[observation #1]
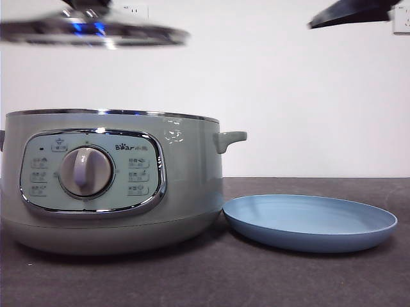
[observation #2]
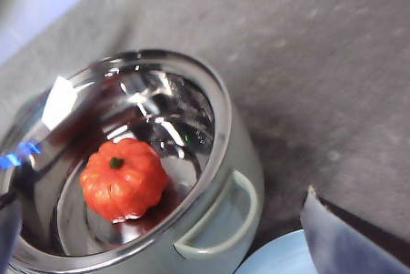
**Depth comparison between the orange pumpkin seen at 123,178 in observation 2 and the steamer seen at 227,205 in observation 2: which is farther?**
The orange pumpkin

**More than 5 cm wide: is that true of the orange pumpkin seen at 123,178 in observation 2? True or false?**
True

